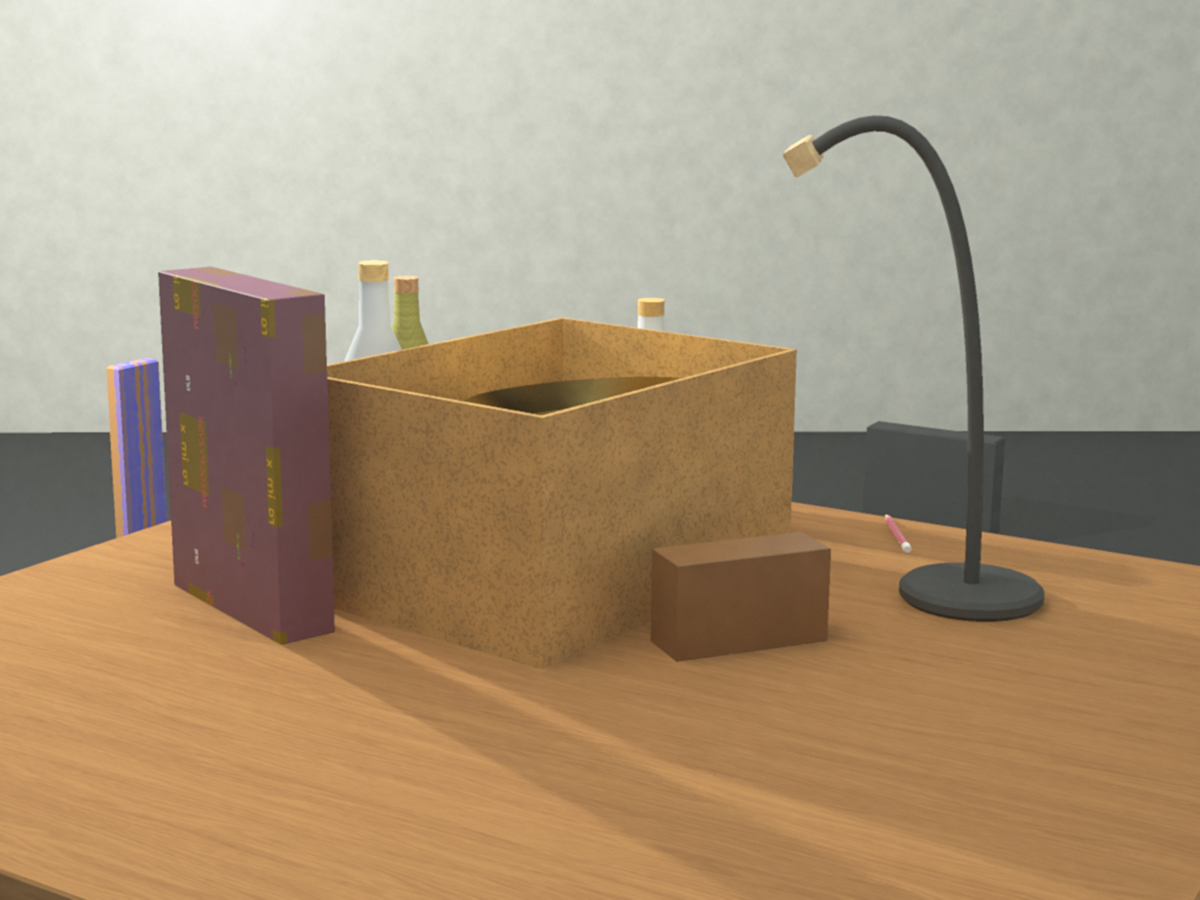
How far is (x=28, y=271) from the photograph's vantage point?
4.98 m

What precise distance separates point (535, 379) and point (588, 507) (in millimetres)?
411

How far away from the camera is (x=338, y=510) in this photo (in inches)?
63.81

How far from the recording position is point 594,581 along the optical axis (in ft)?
5.06

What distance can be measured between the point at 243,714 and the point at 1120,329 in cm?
418.8

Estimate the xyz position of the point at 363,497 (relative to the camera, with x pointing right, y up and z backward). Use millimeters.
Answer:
(-214, -43, -1597)

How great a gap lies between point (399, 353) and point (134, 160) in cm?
344.5

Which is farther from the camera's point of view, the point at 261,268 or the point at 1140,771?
the point at 261,268

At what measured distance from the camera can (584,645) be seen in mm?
1544

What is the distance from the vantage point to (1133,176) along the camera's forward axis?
503.3 cm

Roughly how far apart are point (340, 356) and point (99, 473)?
0.79 metres

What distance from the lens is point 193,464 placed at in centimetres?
164.0

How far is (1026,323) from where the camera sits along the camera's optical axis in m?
5.12

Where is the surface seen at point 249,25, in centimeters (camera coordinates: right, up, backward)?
(-96.3, 116.6, -484.1)

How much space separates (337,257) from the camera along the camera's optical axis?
5.00m

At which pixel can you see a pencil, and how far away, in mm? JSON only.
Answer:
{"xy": [898, 534], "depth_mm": 1875}

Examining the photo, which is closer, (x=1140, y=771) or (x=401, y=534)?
(x=1140, y=771)

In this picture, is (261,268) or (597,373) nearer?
(597,373)
